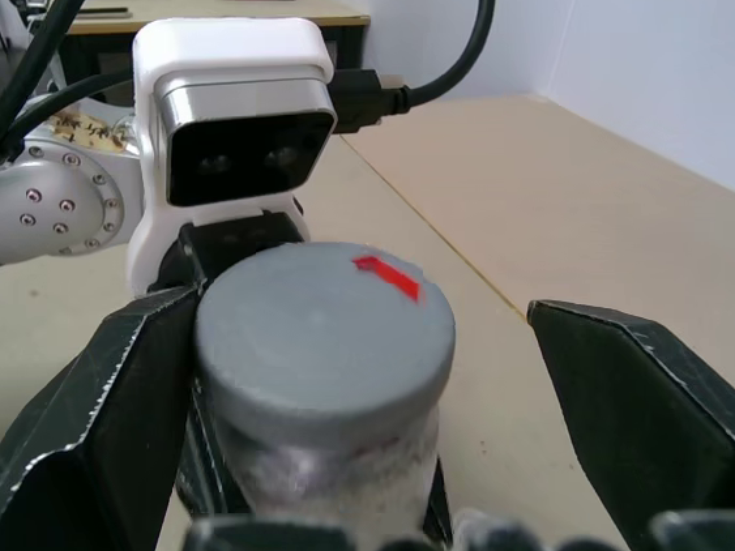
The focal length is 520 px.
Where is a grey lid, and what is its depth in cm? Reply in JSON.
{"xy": [320, 357], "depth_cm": 8.2}
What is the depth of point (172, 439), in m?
0.077
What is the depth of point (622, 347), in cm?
7.4
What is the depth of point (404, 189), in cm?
54.9
